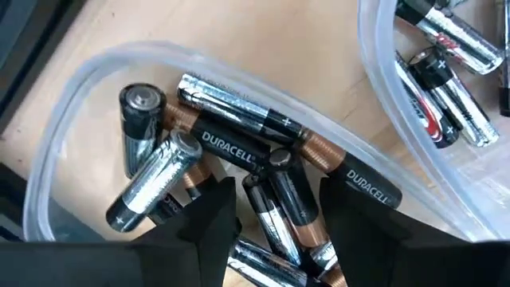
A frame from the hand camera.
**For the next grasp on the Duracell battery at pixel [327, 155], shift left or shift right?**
right

